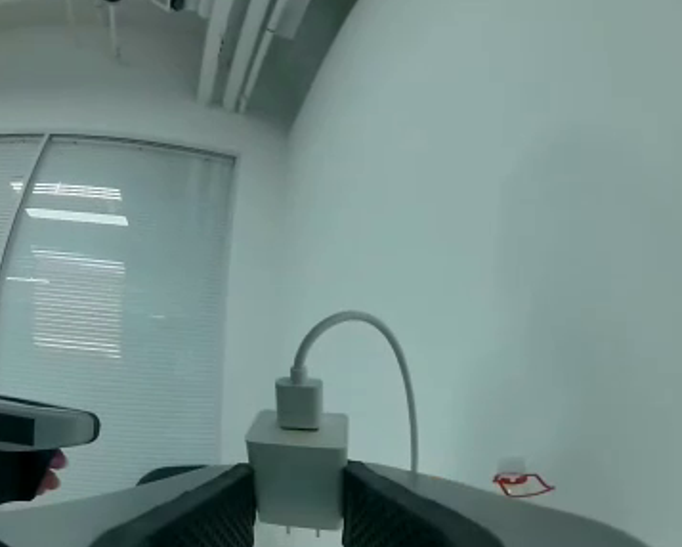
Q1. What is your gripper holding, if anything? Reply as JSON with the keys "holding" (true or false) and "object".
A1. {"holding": true, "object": "white charger with a cable plugged in"}

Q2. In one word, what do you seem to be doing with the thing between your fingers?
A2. Plugging

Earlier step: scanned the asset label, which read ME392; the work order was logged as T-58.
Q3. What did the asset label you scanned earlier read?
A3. The asset label read ME392.

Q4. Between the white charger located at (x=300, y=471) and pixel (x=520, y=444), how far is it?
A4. 360 millimeters

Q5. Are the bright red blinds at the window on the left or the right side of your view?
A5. Left, but they're pale, not red.

